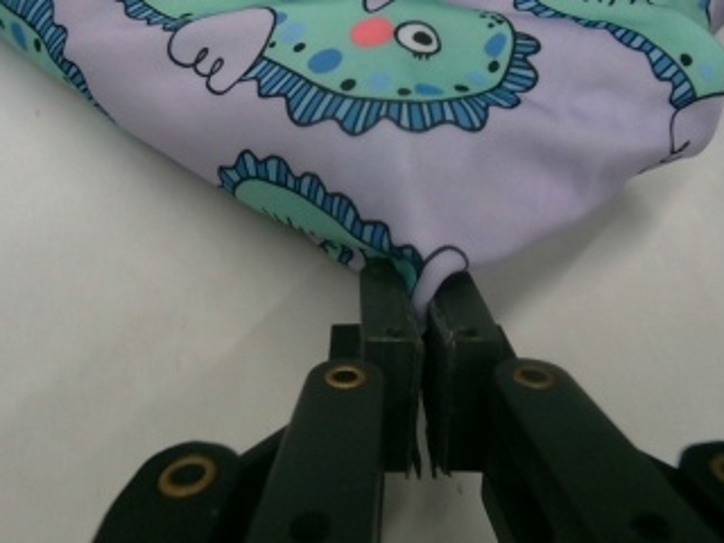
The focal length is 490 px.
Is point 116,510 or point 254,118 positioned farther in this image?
point 254,118

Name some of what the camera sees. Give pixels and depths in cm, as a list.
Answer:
- cloth (424, 136): 8.8 cm

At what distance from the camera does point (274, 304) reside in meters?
0.114

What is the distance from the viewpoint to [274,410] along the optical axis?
10.3 cm

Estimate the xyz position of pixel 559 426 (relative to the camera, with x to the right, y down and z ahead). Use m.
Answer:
(0.024, 0.019, 0.060)

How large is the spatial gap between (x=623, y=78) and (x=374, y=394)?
3.00 inches

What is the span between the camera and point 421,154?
8.8 centimetres

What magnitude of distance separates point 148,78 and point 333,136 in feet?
0.143

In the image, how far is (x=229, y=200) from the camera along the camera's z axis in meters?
0.127

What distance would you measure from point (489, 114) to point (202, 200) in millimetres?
75

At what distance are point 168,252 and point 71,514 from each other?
58 mm

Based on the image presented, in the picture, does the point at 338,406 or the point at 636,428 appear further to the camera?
the point at 636,428

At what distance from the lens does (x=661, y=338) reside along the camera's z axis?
11.7cm

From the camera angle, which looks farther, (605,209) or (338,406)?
(605,209)

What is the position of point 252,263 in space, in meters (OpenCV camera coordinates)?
(-0.027, -0.002, 0.119)

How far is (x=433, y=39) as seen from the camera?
9.3cm

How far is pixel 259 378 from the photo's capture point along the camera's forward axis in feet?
0.347

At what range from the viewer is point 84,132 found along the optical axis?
13.4 centimetres
